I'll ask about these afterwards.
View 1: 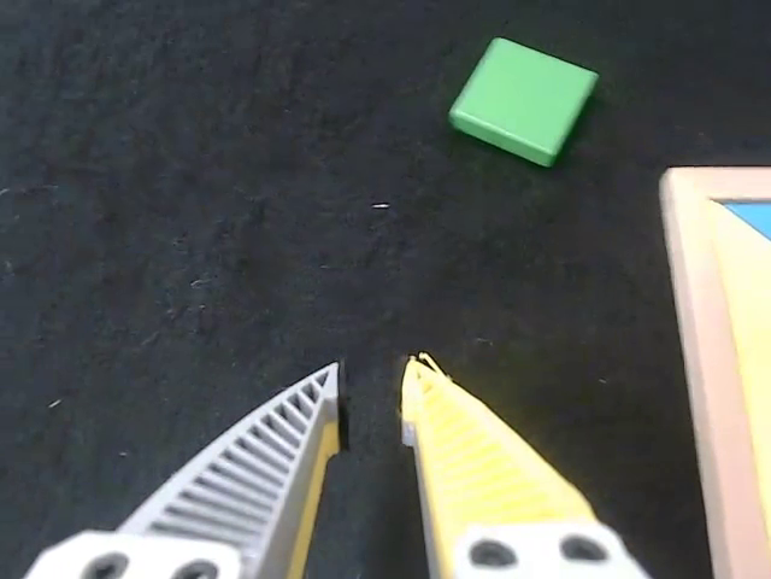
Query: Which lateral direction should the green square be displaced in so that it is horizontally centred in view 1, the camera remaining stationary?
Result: Left
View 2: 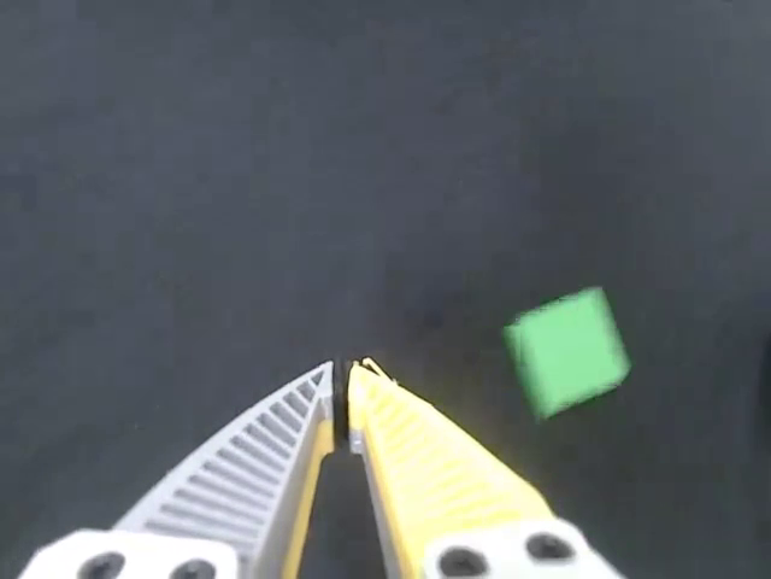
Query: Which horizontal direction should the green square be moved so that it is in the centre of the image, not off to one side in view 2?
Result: Left
